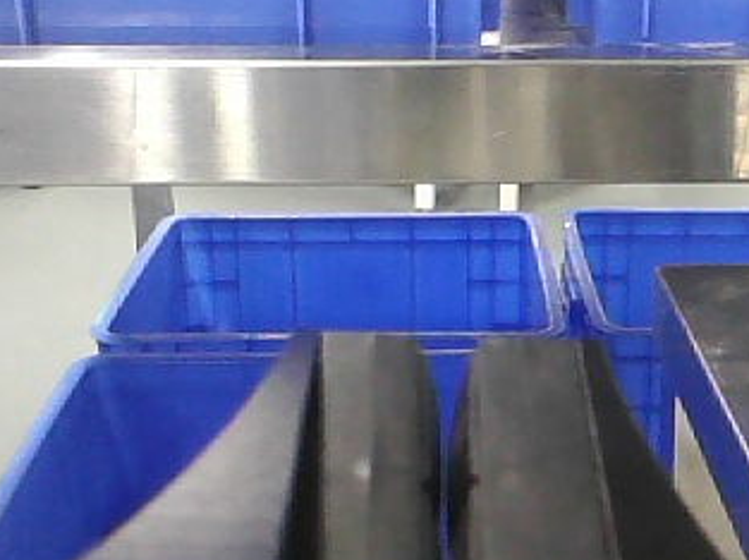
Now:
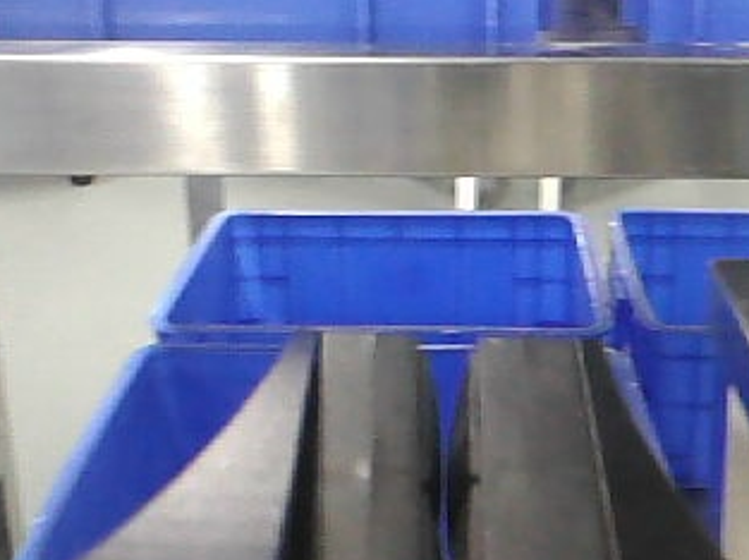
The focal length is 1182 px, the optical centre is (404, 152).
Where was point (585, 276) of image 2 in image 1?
[539, 277]
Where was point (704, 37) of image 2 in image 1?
[650, 37]
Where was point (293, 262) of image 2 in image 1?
[243, 266]
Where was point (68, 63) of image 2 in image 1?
out of view
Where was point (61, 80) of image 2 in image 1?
out of view
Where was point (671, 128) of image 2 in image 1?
[617, 131]
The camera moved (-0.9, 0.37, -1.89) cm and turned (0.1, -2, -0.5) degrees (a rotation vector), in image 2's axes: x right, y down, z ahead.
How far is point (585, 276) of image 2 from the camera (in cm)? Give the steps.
Same point in image 1: (539, 277)
Lens distortion: small
With the camera's turn undone = (539, 277) rotated by (-0.1, 2, 0.5) degrees = (580, 281)
Disparity in x = 580 - 585 = -5 px, too small to triangulate
Estimated depth ≈ 124.4 cm
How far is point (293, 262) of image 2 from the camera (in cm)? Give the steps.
Same point in image 1: (243, 266)
Lens distortion: small
With the camera's turn undone = (243, 266) rotated by (-0.1, 2, 0.5) degrees = (284, 266)
Disparity in x = 284 - 293 = -9 px, too small to triangulate
Estimated depth ≈ 134.1 cm
